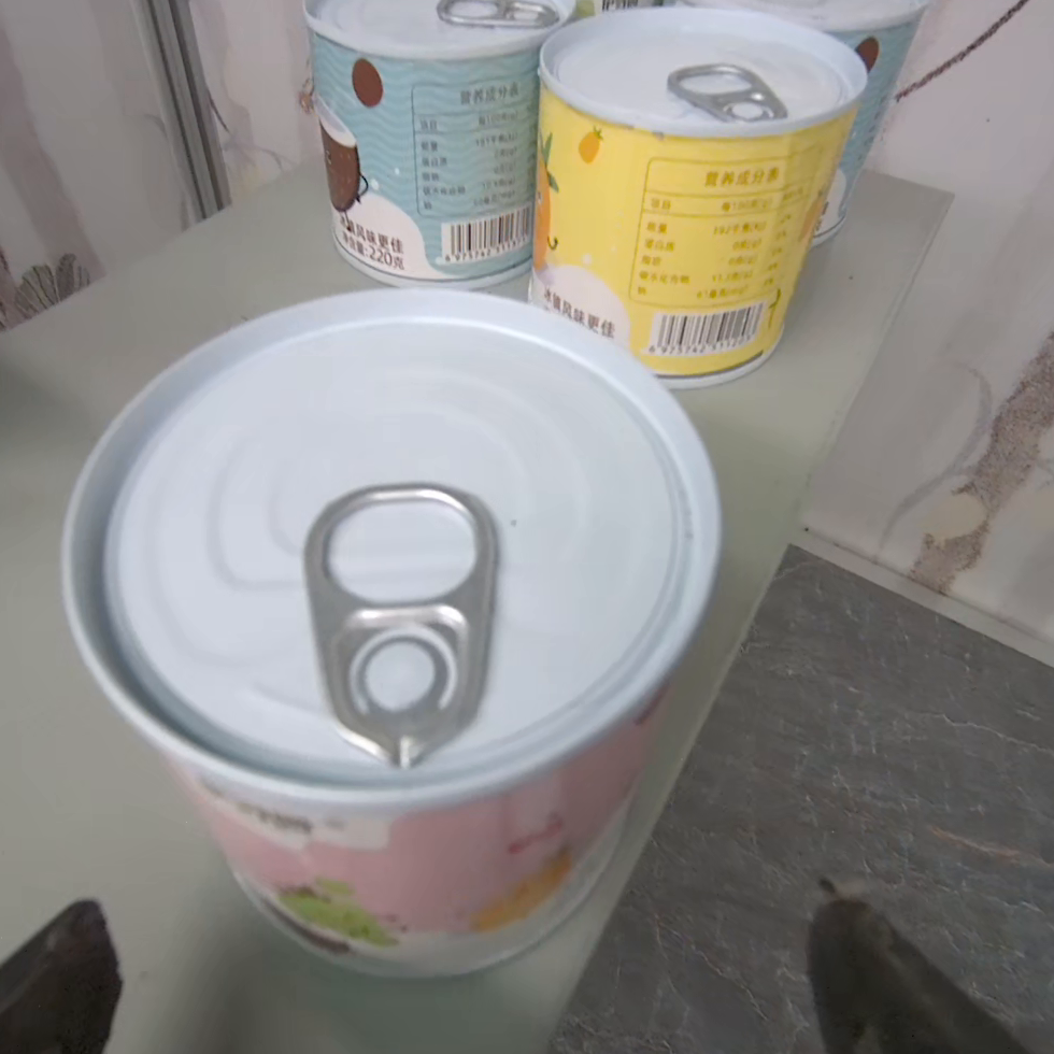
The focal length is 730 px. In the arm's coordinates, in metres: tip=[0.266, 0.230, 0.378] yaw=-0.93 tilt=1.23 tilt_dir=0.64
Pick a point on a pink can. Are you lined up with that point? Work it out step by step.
Pink can: pixel (385, 625)
Spot straight below the gripper: (454, 945)
Error right in the picture ≈ -0.007 m
Error up in the picture ≈ 0.018 m
Picture right, in the arm's axes = (cos(yaw), sin(yaw)) = (cos(-0.93), sin(-0.93)) = (0.598, -0.802)
Picture up, in the arm's axes = (-sin(yaw), cos(yaw)) = (0.802, 0.598)
Move = error right * picture right + error up * picture up = -0.007 * (0.598, -0.802) + 0.018 * (0.802, 0.598) = (0.010, 0.016) m
New position = tip + move = (0.266, 0.230) + (0.010, 0.016) = (0.276, 0.246) m
Distance to move = sqrt(0.010^2 + 0.016^2) = 0.019 m
Lined up (within 0.02 m)? 0.019 < 0.02, so yes
